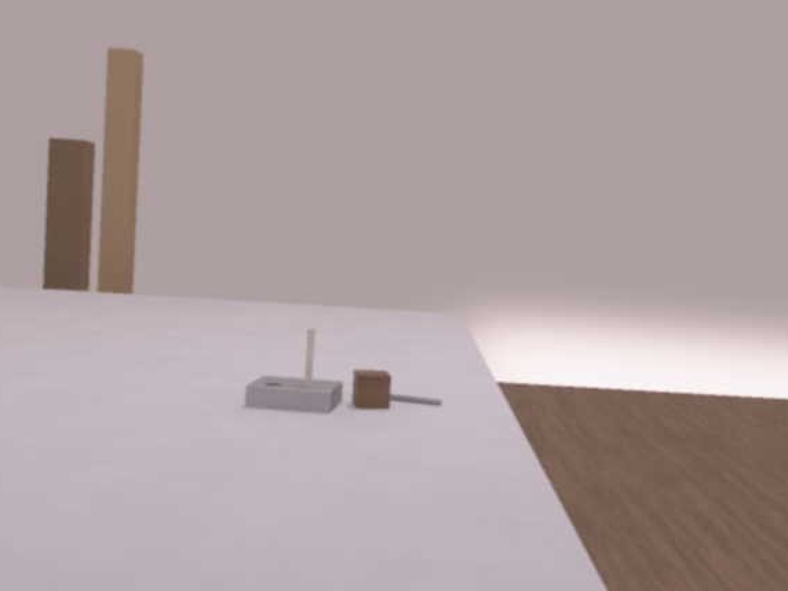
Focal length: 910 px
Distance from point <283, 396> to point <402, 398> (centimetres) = 12.2
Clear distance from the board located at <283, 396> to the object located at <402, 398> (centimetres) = 3.7
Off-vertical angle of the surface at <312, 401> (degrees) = 0
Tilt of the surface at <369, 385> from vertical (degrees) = 0
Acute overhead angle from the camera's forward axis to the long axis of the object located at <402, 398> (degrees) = 71
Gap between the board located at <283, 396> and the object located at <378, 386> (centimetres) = 0.9
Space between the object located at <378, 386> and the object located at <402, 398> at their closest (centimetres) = 1.4
